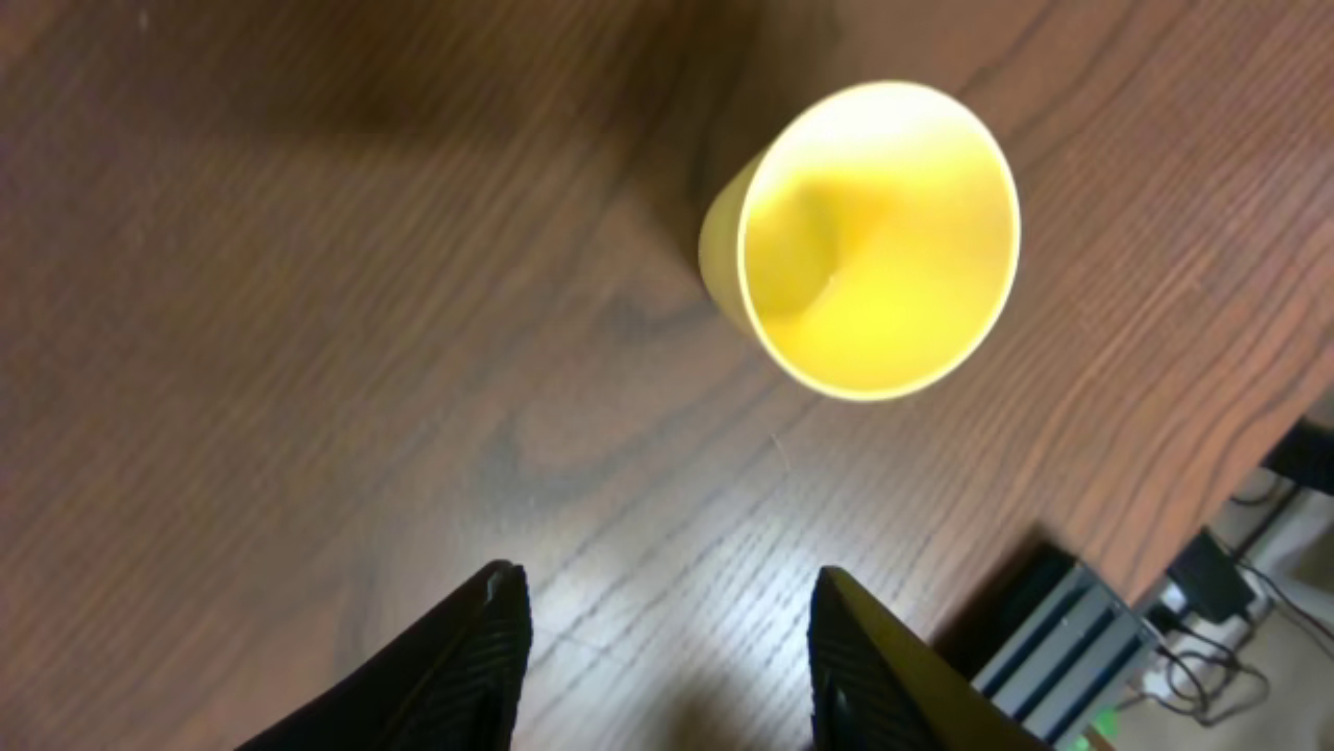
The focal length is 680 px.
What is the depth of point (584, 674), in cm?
26.0
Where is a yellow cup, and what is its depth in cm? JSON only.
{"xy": [859, 236], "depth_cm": 23.8}
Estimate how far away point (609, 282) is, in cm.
24.0
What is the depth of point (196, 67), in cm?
20.8
